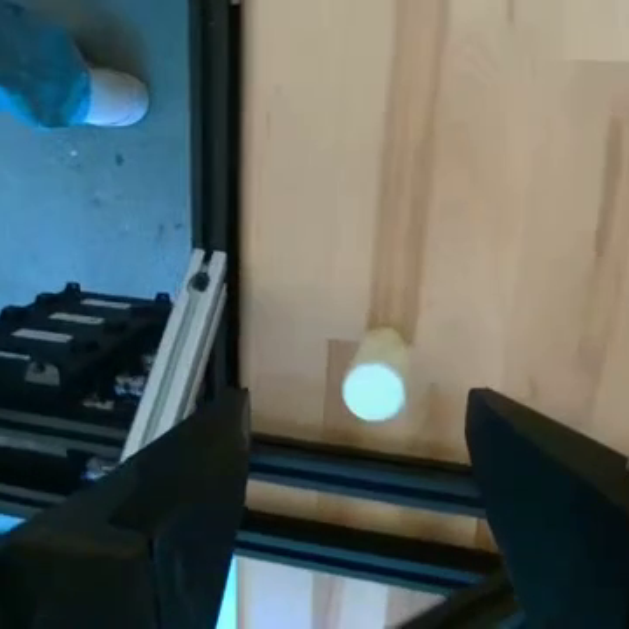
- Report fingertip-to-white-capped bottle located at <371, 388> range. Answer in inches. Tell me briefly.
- Close to 5.3 in.
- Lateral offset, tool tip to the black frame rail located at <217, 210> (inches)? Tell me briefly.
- 2.5 in left, roughly.
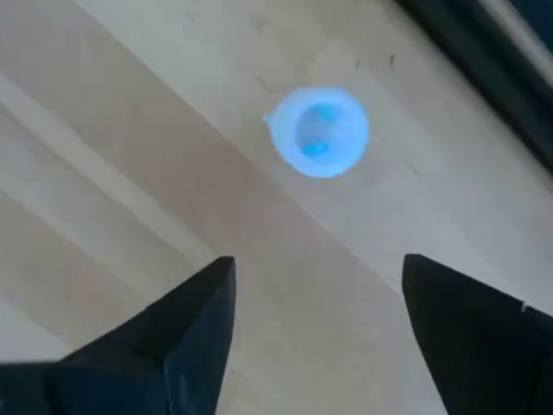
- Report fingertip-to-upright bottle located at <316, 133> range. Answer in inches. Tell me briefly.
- Close to 2.0 in.
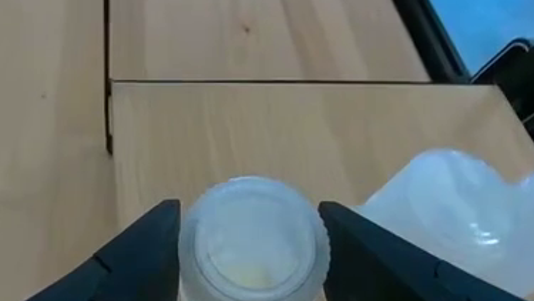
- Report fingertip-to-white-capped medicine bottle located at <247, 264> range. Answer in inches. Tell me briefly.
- Close to 0.6 in.
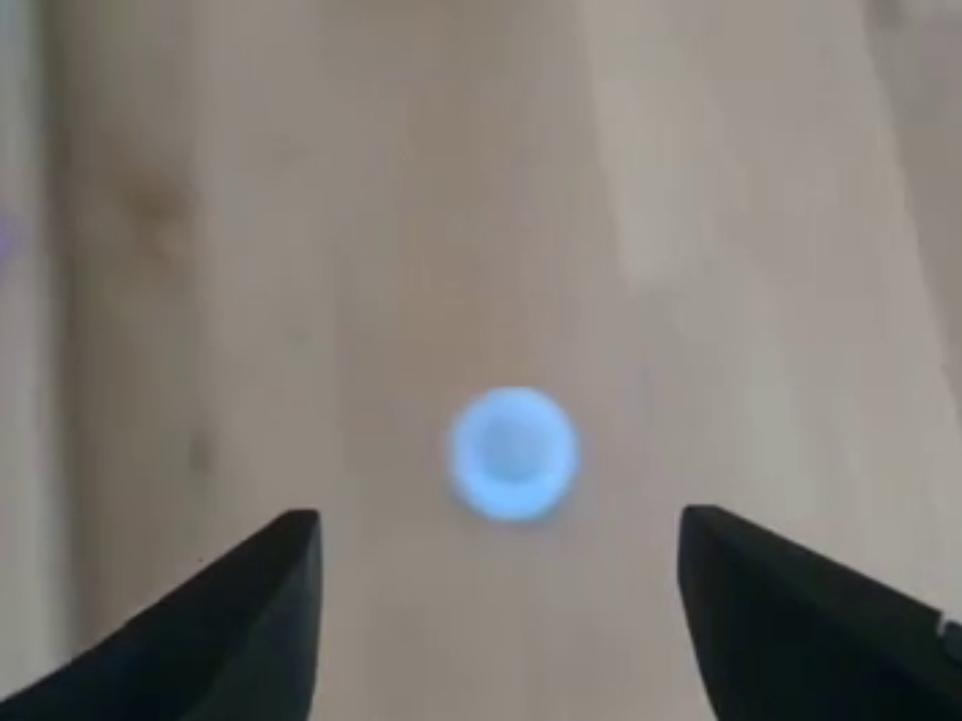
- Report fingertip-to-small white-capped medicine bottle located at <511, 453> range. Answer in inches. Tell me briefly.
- Close to 5.3 in.
